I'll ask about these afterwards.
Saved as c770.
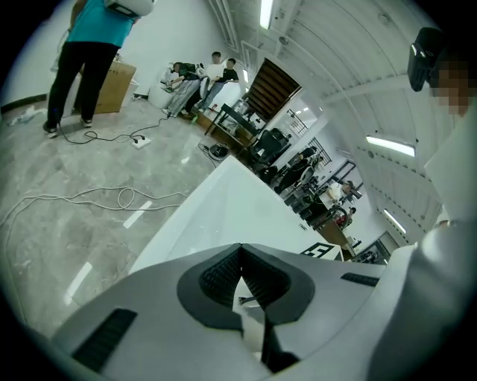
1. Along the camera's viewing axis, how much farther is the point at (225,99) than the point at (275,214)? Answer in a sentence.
Subtracting the depth of the point at (275,214) from that of the point at (225,99) gives 3.12 m.
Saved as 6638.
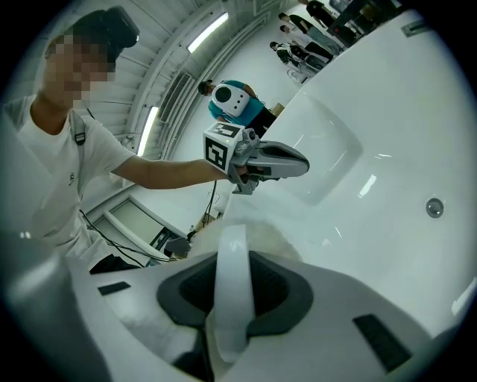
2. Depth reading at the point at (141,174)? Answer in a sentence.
The point at (141,174) has a depth from the camera of 0.29 m.
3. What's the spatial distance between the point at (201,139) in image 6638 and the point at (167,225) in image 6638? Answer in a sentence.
Measured in 3D, the distance from the point at (201,139) in image 6638 to the point at (167,225) in image 6638 is 2.60 m.
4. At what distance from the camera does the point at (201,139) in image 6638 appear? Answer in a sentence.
The point at (201,139) in image 6638 appears at a camera distance of 3.04 m.
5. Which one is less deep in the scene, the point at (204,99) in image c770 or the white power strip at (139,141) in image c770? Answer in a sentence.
The point at (204,99) in image c770 and the white power strip at (139,141) in image c770 differ in depth, and the closer of them is the white power strip at (139,141) in image c770.
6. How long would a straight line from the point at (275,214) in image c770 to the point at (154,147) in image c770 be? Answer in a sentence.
The 3D distance between the point at (275,214) in image c770 and the point at (154,147) in image c770 comes to 1.60 m.
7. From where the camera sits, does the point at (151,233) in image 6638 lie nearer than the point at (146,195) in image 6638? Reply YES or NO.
YES
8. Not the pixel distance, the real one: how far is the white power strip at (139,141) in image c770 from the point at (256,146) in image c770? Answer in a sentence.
A straight line from the white power strip at (139,141) in image c770 to the point at (256,146) in image c770 would be 2.18 m long.
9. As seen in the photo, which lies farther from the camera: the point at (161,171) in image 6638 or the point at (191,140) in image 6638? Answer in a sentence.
Of the point at (161,171) in image 6638 and the point at (191,140) in image 6638, the camera is farther from the point at (191,140) in image 6638.
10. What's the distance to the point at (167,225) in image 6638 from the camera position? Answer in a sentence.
The z-distance from the camera to the point at (167,225) in image 6638 is 2.65 m.
